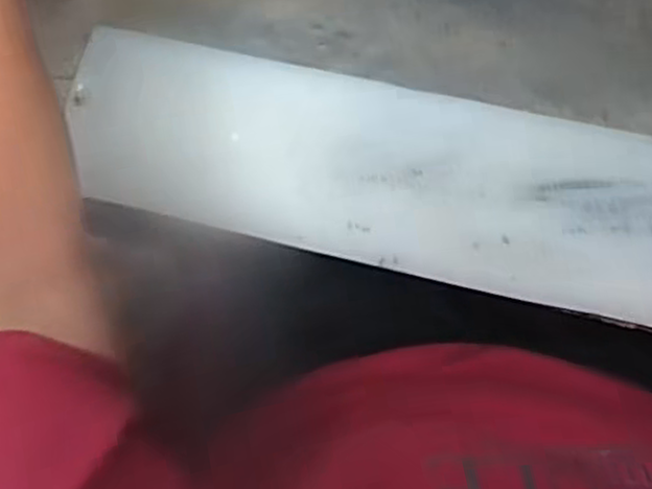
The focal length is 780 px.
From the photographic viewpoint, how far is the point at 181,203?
404 mm

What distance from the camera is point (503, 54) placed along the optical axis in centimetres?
40.7

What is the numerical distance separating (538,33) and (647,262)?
5.15 inches

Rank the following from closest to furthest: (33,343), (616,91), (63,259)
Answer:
(33,343), (63,259), (616,91)

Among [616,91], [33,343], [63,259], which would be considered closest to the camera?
[33,343]

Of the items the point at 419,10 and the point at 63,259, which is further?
the point at 419,10

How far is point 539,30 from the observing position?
40.5 cm

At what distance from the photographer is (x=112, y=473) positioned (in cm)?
23.3

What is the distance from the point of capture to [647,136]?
392 mm

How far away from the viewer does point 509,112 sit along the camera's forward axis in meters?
0.404

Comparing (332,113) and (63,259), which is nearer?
(63,259)

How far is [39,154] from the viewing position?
29.7 centimetres

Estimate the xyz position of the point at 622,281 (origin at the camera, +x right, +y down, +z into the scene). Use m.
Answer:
(0.148, 0.018, 0.392)

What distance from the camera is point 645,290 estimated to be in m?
0.391

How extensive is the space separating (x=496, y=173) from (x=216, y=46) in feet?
0.539

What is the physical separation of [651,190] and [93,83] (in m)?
0.297

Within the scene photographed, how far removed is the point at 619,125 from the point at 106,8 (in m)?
0.284

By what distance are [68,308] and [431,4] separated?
0.804 feet

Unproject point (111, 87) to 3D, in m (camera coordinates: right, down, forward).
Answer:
(-0.115, -0.085, 0.419)

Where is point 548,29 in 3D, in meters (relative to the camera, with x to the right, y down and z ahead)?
(0.119, -0.115, 0.404)

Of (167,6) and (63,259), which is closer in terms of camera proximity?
(63,259)

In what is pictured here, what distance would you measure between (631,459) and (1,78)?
0.976 ft

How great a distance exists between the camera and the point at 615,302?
39.4 cm
